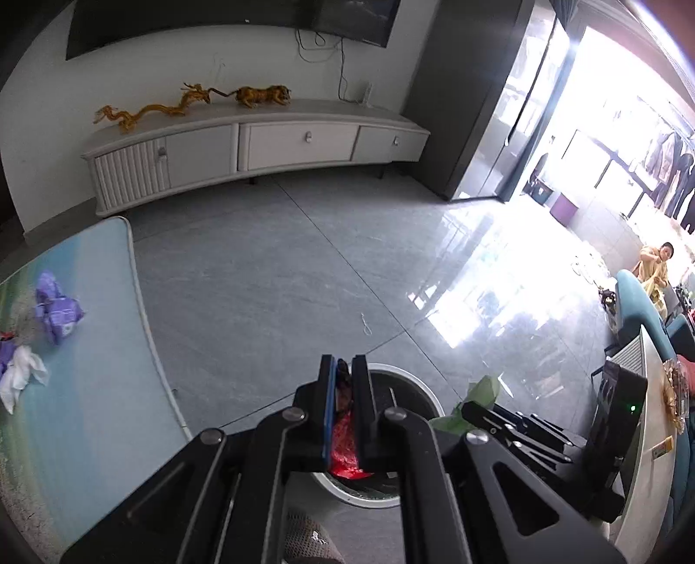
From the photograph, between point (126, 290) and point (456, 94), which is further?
point (456, 94)

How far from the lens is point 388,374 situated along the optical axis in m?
0.448

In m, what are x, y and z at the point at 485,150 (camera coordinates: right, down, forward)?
(0.894, -0.897, 1.335)

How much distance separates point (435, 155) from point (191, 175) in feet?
4.673

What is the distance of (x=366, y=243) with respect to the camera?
109.6 centimetres

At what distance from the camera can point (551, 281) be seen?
4.563 feet

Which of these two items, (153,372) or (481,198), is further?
(481,198)

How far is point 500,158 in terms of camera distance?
1517mm

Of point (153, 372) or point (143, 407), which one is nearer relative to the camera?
point (143, 407)

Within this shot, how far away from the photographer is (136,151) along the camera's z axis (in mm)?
625

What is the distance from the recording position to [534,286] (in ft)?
4.181

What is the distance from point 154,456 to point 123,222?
0.297 meters

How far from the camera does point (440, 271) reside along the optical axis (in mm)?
1103

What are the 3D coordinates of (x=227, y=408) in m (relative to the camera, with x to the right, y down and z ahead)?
(-0.286, 0.283, 0.565)

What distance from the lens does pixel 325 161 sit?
3.998 feet

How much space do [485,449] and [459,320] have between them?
3.186ft

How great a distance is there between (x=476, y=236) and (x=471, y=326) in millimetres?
719
